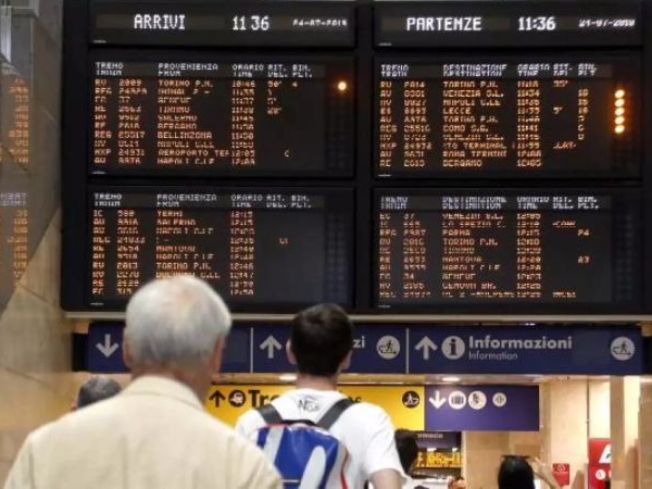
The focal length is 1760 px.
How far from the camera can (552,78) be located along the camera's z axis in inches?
447

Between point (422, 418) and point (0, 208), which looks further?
point (422, 418)

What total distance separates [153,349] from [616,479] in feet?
35.5

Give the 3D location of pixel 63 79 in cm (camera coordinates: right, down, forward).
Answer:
(-173, -108, 1157)

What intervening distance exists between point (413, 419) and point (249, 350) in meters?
2.83

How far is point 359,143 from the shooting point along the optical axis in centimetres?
1138

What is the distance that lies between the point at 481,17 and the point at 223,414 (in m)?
4.06

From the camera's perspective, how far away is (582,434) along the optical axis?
16766 millimetres

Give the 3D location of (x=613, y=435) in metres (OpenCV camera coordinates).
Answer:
(2.25, 1.49, 13.89)

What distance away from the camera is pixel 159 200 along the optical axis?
36.8 ft

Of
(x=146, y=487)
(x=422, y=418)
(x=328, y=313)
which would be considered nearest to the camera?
(x=146, y=487)

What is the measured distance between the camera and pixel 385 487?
474 cm

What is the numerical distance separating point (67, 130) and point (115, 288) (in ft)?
3.61

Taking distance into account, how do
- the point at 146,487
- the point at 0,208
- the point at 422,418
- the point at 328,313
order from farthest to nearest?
1. the point at 422,418
2. the point at 0,208
3. the point at 328,313
4. the point at 146,487

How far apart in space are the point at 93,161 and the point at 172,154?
0.53 meters

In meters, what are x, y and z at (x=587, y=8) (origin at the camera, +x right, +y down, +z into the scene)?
(1.71, -1.54, 11.56)

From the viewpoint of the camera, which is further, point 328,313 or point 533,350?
point 533,350

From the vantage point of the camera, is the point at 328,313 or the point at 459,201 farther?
the point at 459,201

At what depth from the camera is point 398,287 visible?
11.2 meters

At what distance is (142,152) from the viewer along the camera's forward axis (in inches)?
444

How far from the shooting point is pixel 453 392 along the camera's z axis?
1412cm

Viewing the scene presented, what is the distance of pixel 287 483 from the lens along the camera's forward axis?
14.9 ft

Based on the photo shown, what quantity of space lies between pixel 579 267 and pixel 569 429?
19.4 ft
